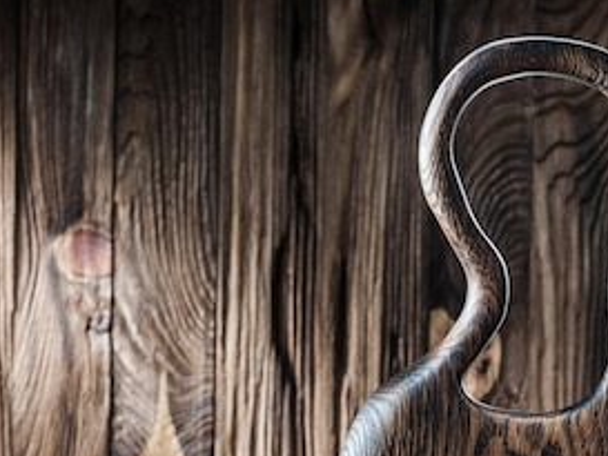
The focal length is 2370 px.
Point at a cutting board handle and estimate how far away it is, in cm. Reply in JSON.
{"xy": [471, 230], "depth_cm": 111.9}
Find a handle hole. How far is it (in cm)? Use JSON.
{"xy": [544, 234], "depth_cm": 129.6}
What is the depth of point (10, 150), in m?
1.284
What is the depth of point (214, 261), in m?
1.293
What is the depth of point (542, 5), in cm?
129.1
